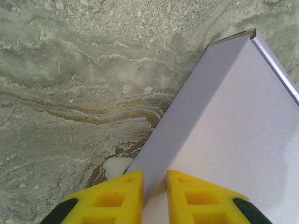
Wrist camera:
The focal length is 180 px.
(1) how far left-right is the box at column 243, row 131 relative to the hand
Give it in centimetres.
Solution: right 5.5 cm
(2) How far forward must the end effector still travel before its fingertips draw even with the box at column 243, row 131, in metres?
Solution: around 0.029 m
